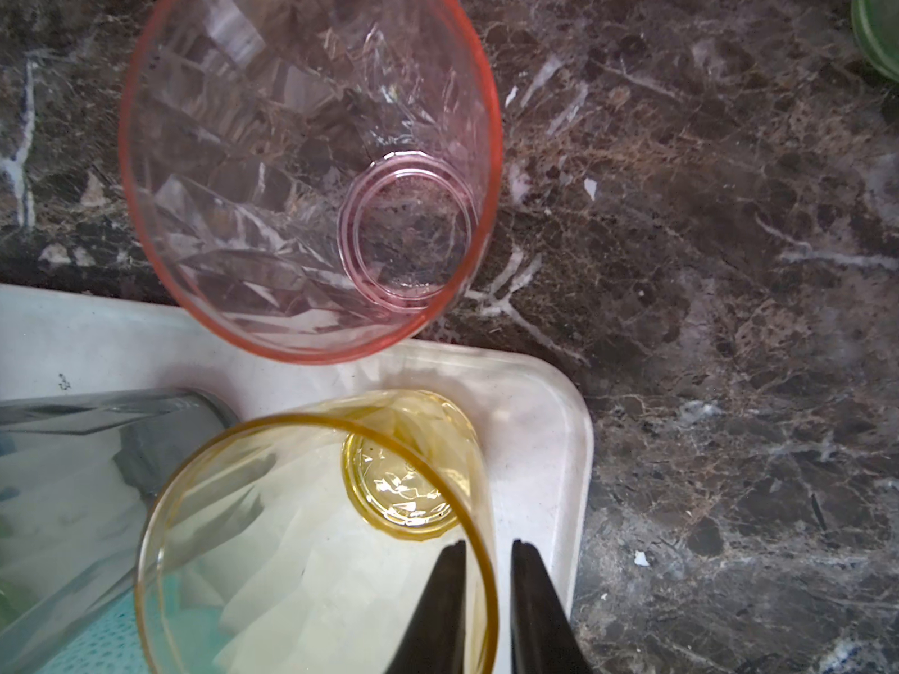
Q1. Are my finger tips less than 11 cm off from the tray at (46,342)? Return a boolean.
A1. False

